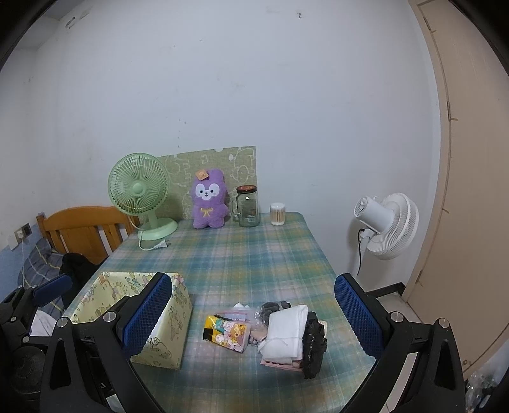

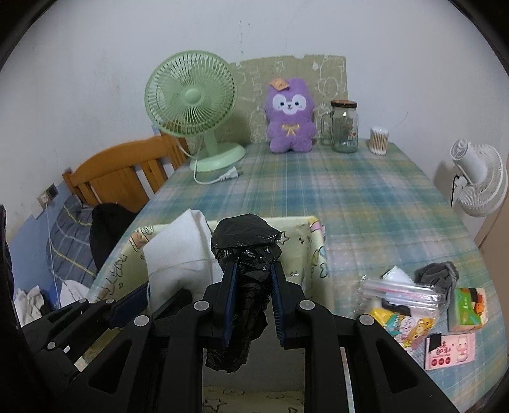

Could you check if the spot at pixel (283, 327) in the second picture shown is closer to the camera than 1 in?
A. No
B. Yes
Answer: A
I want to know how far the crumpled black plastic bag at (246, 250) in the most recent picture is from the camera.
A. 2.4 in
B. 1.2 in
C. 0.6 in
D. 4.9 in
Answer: D
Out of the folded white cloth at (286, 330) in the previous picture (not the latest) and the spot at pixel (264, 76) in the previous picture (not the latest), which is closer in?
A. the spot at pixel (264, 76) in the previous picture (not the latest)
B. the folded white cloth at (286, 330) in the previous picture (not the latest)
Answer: B
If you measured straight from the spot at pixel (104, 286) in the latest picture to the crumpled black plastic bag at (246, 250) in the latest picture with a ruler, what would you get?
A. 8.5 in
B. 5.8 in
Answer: B
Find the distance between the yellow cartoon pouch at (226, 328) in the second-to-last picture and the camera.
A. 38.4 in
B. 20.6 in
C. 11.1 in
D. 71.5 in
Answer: C
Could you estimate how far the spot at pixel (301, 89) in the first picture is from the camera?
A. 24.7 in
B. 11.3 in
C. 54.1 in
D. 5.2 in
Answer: A
